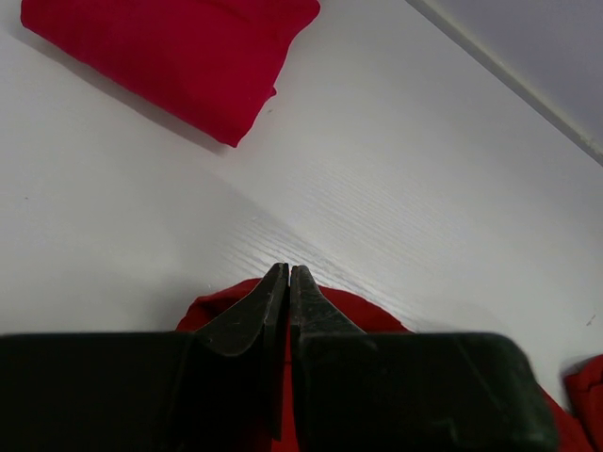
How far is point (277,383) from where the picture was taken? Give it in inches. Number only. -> 4.1
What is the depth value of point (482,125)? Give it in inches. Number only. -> 14.7
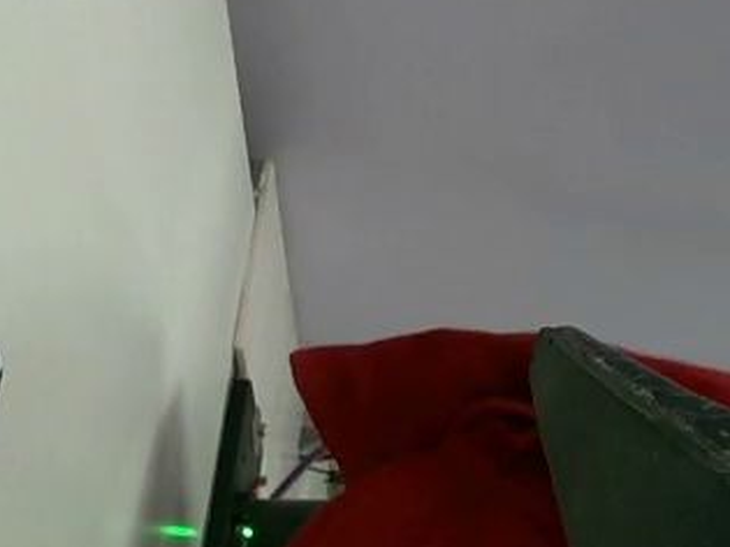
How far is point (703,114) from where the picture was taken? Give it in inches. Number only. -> 24.7
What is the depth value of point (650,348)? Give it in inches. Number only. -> 30.7
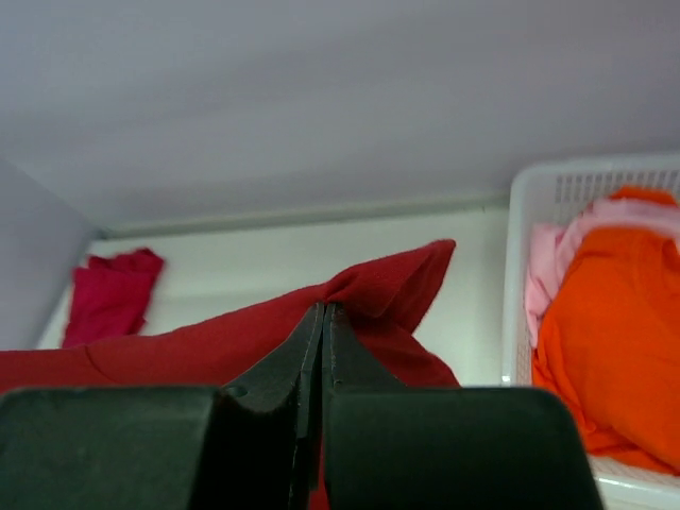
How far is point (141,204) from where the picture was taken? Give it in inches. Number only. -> 32.1
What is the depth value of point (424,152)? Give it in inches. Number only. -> 23.2
